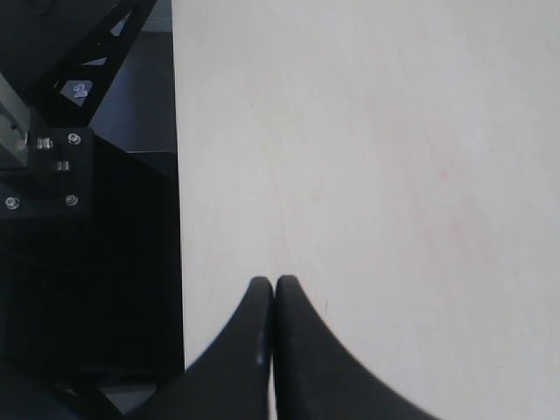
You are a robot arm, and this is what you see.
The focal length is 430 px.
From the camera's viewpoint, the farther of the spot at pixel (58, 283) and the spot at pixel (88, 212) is the spot at pixel (58, 283).
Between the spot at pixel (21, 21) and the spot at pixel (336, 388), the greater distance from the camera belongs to the spot at pixel (21, 21).
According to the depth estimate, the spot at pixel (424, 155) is 0.42 m from the camera.
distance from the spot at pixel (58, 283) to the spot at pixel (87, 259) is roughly 0.03 m
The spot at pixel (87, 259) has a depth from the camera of 0.43 m.
